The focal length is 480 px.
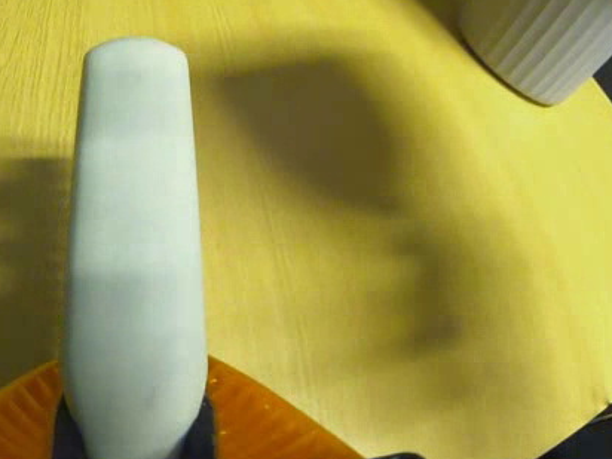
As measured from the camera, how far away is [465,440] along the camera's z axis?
0.830ft

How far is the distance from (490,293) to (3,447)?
30.0cm

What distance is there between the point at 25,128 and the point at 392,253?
0.232 metres

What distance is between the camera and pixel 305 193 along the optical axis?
28.5 centimetres

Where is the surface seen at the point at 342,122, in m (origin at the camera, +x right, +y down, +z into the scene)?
(0.028, -0.083, 0.330)

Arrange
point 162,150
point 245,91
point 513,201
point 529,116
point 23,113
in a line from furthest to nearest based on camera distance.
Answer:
1. point 529,116
2. point 513,201
3. point 245,91
4. point 23,113
5. point 162,150

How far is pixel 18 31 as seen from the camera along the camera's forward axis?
0.248 meters

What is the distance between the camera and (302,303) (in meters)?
0.248

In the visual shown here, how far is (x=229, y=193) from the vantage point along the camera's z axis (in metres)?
0.261

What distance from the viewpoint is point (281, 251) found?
25.8 cm

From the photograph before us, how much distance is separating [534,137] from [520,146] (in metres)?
0.039

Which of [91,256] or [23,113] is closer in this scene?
[91,256]

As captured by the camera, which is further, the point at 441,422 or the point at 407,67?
the point at 407,67

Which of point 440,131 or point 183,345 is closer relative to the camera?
point 183,345

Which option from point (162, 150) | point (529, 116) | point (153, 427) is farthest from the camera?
point (529, 116)

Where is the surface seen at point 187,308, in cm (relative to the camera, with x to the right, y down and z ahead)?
(-2.8, 2.3, 11.6)

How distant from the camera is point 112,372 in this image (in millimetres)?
103

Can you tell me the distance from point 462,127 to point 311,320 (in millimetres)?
245

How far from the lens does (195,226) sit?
126 mm

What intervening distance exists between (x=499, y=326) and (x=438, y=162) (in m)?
0.143

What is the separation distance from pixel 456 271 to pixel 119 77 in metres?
0.254

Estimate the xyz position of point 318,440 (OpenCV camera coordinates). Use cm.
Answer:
(0.8, 5.9, 10.9)

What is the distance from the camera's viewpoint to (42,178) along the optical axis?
214 mm
